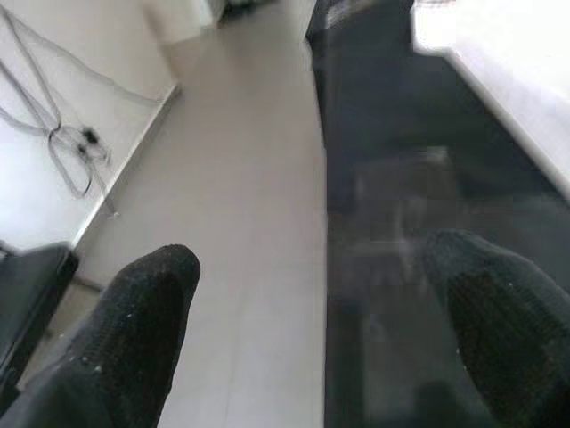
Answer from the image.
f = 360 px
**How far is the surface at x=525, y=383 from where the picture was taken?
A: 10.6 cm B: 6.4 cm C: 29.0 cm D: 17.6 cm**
B

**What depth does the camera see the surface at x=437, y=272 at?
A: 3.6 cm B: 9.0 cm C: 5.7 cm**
B

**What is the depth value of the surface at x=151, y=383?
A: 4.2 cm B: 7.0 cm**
B

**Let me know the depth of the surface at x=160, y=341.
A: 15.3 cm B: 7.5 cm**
B

